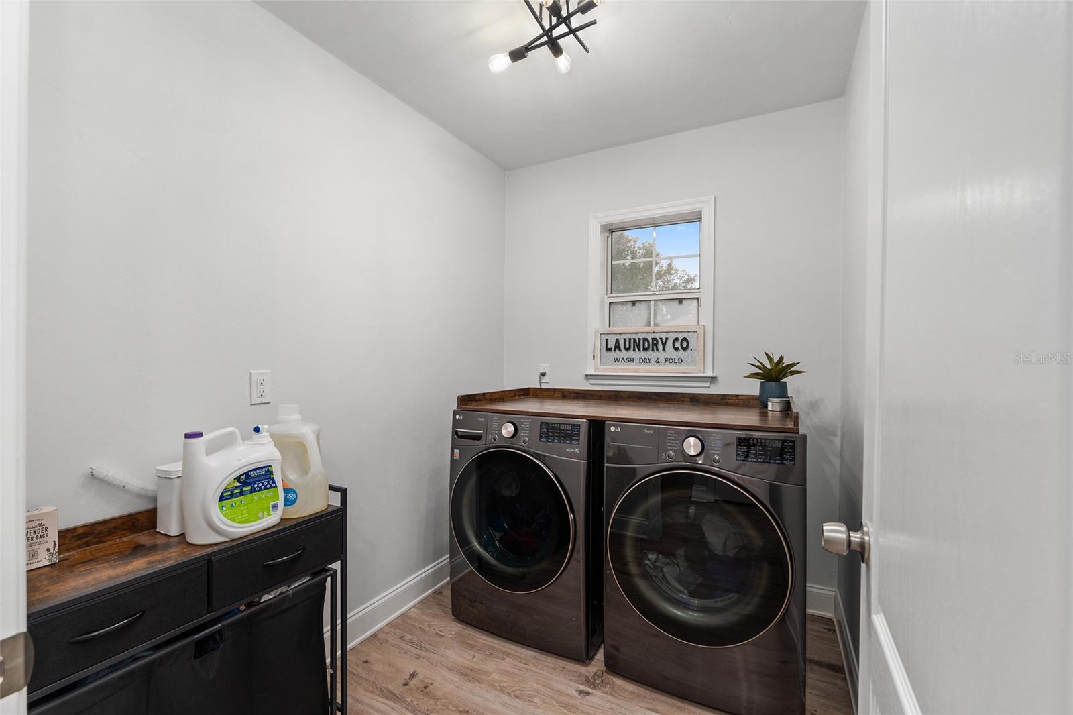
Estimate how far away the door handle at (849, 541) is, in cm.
74.0
